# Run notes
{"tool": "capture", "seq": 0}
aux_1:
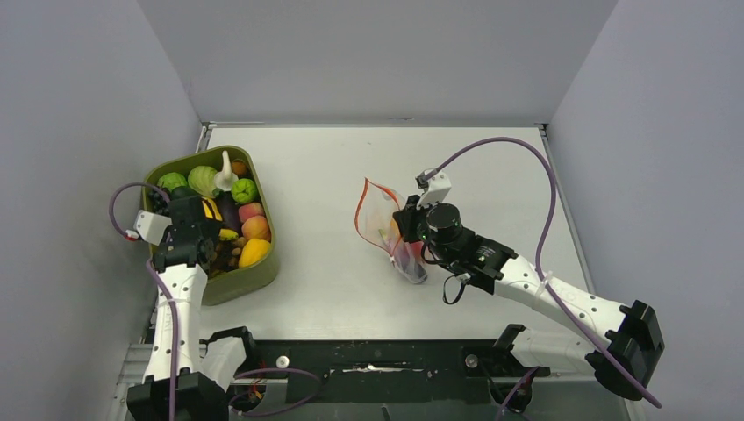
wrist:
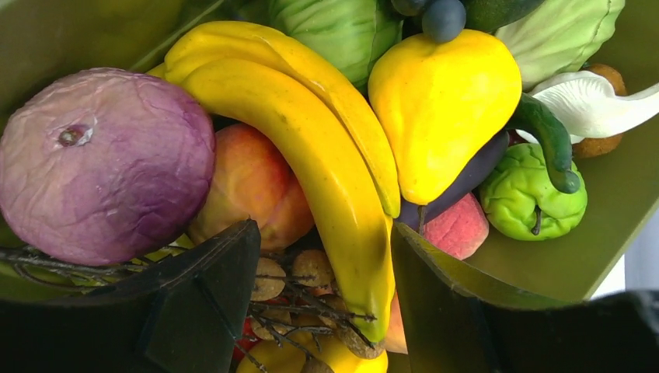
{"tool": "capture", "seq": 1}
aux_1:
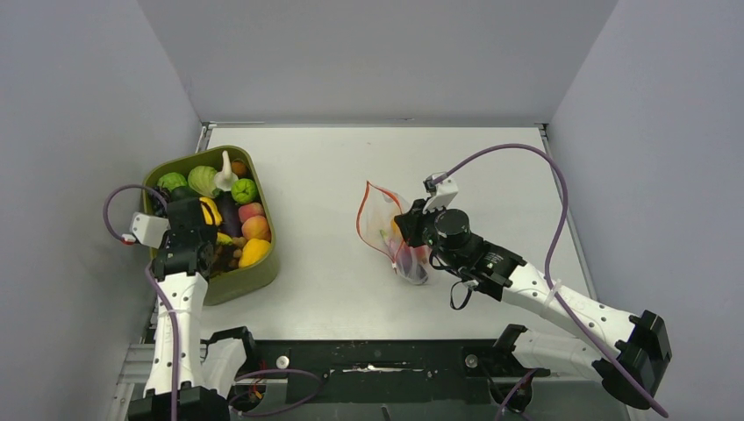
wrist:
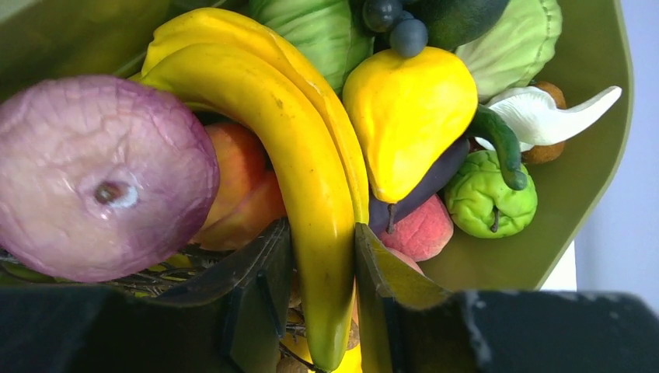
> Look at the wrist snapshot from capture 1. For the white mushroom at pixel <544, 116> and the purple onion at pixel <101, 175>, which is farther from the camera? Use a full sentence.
Of the white mushroom at pixel <544, 116> and the purple onion at pixel <101, 175>, the more distant from the viewpoint is the white mushroom.
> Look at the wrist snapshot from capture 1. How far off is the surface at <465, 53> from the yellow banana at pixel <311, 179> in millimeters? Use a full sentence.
A string stretched from the yellow banana at pixel <311, 179> to the surface at <465, 53> would measure 167 millimetres.
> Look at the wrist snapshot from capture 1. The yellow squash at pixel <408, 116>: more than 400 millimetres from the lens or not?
no
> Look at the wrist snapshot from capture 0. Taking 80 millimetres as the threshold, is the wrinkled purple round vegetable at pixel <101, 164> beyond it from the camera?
yes
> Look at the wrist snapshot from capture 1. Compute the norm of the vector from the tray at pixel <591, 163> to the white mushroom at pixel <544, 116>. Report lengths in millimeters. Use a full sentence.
Between the tray at pixel <591, 163> and the white mushroom at pixel <544, 116>, the distance is 74 millimetres.
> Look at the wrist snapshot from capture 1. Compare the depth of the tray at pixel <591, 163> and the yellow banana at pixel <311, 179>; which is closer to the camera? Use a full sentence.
Looking at the tray at pixel <591, 163> and the yellow banana at pixel <311, 179>, what sits nearer the lens is the yellow banana.
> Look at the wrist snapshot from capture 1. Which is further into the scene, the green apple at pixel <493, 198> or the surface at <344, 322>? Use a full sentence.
Of the green apple at pixel <493, 198> and the surface at <344, 322>, the one sitting further away is the green apple at pixel <493, 198>.
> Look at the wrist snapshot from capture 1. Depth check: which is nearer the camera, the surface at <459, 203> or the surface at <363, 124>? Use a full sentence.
The surface at <459, 203> and the surface at <363, 124> differ in depth, and the closer of them is the surface at <363, 124>.
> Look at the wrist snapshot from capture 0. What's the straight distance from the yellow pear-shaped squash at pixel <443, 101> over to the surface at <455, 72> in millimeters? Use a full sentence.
The surface at <455, 72> lies at a distance from the yellow pear-shaped squash at pixel <443, 101> of about 13 millimetres.
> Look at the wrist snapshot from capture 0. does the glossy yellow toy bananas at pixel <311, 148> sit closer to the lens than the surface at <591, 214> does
yes
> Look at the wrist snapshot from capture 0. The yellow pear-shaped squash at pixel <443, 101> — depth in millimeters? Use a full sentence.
From where the picture was taken, the yellow pear-shaped squash at pixel <443, 101> is about 153 millimetres away.
